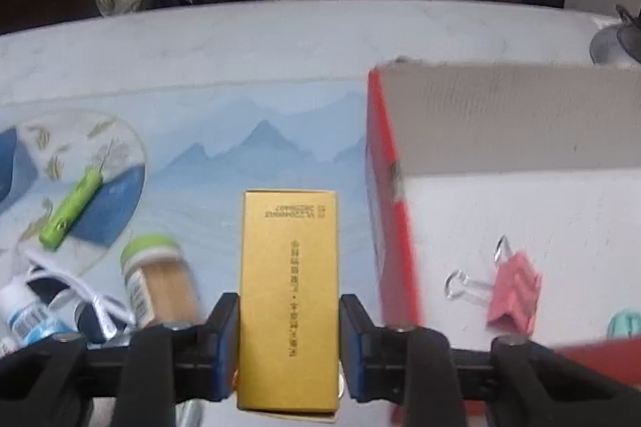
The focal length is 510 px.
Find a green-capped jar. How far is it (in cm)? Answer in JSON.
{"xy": [159, 280], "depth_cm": 32.4}
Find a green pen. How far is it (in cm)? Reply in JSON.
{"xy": [72, 208], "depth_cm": 41.2}
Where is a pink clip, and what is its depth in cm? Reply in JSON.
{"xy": [512, 290], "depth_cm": 31.7}
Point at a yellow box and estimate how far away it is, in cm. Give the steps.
Position in the image: (291, 297)
Endpoints: (287, 416), (296, 190)
Size in pixels = sqrt((296 - 287)^2 + (416 - 190)^2) = 226 px
Actual size: about 6.6 cm
Depth = focal length * actual size / size in pixels = 510 * 6.6 / 226 = 14.9 cm
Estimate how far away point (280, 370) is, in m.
0.134
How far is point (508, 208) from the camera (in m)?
0.395
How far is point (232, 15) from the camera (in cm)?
64.5
